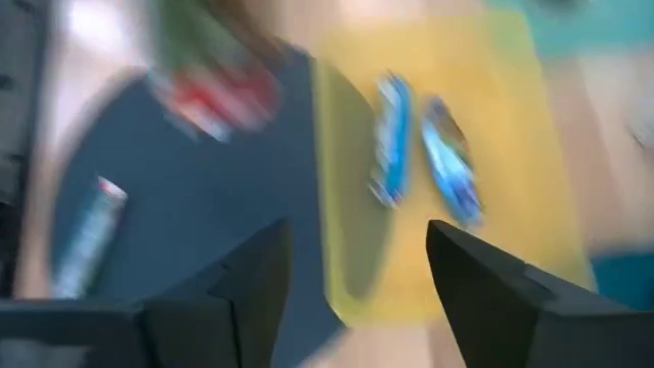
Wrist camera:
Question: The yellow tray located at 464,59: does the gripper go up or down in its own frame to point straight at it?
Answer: up

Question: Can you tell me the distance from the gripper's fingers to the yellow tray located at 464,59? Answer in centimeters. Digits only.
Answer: 30.4

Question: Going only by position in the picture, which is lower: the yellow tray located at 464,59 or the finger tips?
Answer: the finger tips

